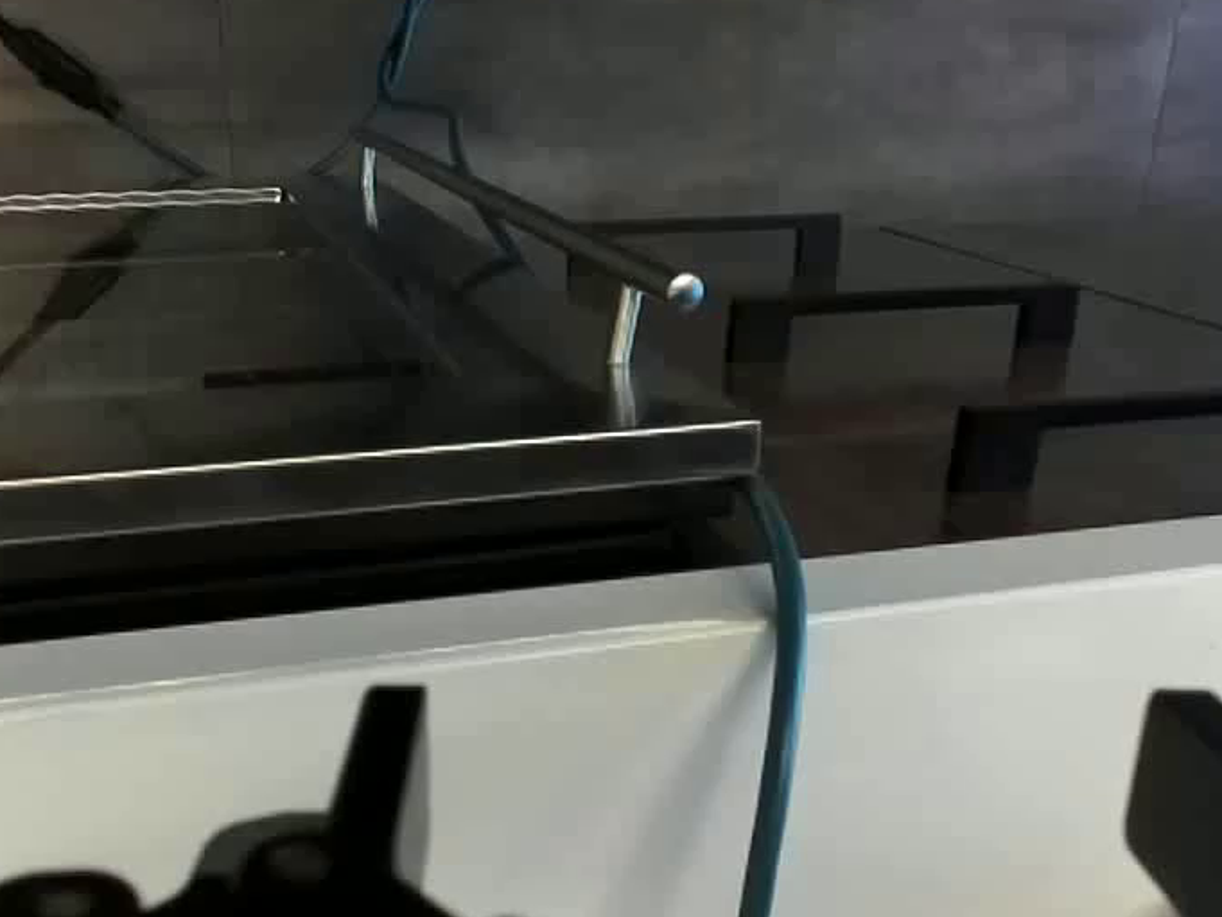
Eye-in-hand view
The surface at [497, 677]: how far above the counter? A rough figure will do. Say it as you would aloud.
Zero centimetres

